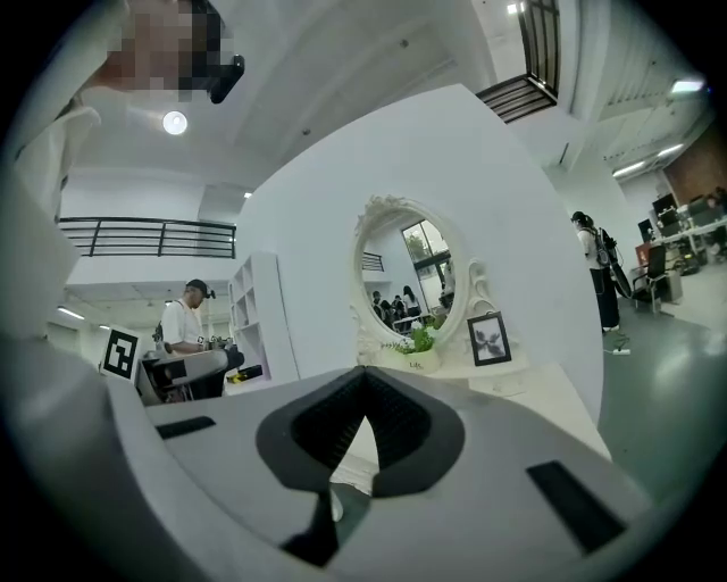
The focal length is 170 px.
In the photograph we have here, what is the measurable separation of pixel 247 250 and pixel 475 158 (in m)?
3.045

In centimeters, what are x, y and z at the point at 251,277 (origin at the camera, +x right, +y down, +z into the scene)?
(-108.8, -6.6, 146.7)

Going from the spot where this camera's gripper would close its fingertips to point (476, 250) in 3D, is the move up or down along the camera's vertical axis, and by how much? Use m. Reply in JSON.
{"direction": "up", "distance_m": 0.178}

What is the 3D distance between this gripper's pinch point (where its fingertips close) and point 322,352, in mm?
1186

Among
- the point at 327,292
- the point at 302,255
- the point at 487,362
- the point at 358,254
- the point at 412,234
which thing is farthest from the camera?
the point at 302,255

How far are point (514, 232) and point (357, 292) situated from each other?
0.731 metres

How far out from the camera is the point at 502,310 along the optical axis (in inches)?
19.57

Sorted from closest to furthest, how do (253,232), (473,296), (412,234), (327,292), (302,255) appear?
(473,296), (412,234), (327,292), (302,255), (253,232)

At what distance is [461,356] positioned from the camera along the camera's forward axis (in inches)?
22.57

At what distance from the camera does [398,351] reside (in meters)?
0.614

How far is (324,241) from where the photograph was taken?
1127 mm

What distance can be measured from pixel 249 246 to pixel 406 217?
259.3 cm

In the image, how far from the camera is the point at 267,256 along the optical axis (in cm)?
158.7

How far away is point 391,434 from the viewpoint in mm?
76

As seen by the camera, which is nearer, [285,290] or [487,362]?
[487,362]

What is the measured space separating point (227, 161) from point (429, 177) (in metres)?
6.124

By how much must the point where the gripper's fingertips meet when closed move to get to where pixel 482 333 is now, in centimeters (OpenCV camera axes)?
(39.8, 11.0, 39.0)

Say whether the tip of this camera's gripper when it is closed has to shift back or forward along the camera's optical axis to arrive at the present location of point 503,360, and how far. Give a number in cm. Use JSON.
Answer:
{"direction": "forward", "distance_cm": 31.2}

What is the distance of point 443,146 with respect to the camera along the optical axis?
0.612 m

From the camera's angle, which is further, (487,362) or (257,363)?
(257,363)

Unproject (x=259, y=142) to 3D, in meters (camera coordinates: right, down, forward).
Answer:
(-3.087, -4.159, 3.672)

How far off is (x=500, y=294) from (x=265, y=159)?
21.186 feet

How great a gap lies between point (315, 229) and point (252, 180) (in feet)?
17.821

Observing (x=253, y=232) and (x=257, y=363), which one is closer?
(x=257, y=363)

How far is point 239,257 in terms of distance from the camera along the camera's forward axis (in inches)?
111.34

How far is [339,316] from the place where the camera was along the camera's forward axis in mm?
1041

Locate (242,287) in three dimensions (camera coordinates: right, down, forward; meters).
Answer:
(-1.356, 0.024, 1.661)
